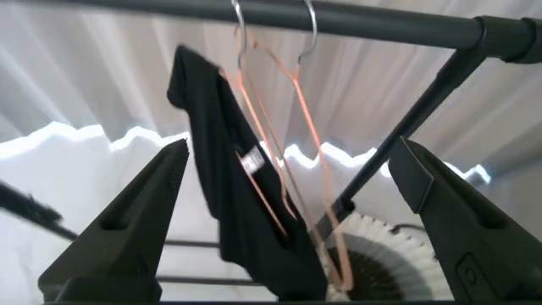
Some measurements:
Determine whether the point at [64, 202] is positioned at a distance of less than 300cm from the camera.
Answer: Yes
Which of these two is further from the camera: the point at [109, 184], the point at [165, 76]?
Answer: point at [109, 184]
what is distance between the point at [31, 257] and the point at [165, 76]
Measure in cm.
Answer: 88.7
